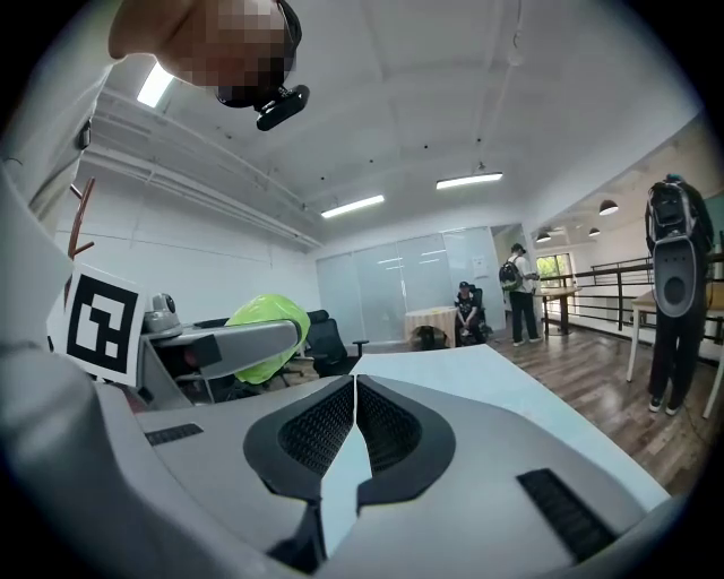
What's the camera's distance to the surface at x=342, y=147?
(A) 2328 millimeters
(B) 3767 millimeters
(A) 2328 millimeters
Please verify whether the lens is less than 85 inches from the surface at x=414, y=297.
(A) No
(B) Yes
(A) No
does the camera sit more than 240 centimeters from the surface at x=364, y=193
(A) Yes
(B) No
(A) Yes
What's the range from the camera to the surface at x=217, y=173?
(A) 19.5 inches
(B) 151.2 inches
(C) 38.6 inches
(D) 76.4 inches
(D) 76.4 inches
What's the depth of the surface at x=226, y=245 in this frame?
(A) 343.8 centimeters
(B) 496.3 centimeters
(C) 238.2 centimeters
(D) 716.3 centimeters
(C) 238.2 centimeters
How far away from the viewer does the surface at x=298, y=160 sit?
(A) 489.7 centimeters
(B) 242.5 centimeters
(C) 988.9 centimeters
(B) 242.5 centimeters
